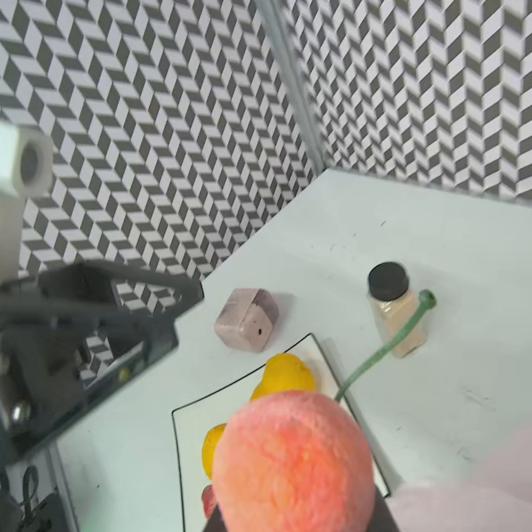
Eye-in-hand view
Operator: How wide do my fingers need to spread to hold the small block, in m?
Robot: 0.081
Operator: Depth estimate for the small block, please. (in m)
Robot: 0.512
